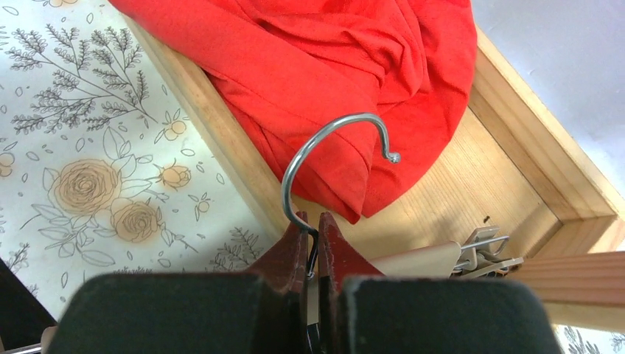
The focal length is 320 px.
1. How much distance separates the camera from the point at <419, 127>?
~27.3 centimetres
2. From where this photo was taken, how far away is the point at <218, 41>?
~19.8 centimetres
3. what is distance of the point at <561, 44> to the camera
~29.9 centimetres
